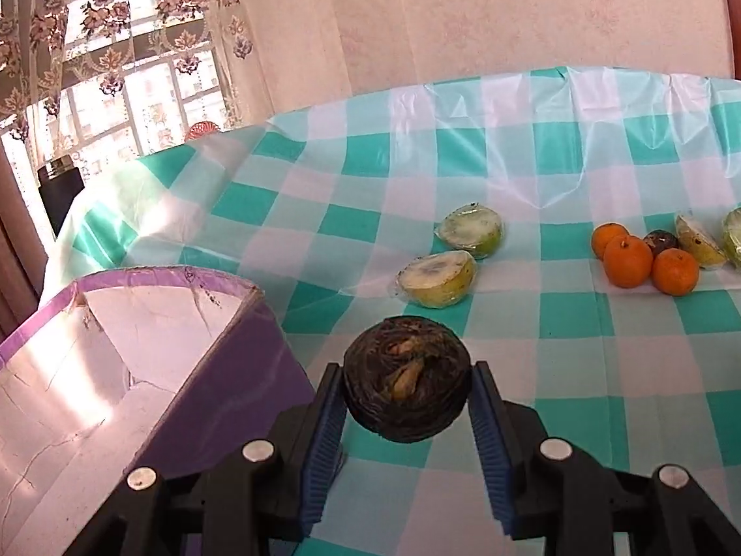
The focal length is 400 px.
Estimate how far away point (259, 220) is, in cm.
38.3
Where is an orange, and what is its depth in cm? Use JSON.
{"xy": [677, 272], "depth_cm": 26.5}
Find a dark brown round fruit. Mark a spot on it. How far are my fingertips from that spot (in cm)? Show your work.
Where the fingertips would meet: pixel (409, 380), depth ~ 13.1 cm
Dark brown round fruit: pixel (405, 369), depth ~ 10.9 cm
Ahead = object depth - fingertip depth = 10.9 - 13.1 = -2.2 cm
Right of the fingertips ~ -0.1 cm
Down from the fingertips ~ -0.9 cm
Distance = sqrt(ahead**2 + right**2 + down**2) = sqrt((-2.2)**2 + (-0.1)**2 + (-0.9)**2) = 2.4 cm
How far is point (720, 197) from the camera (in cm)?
32.2
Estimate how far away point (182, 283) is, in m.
0.219
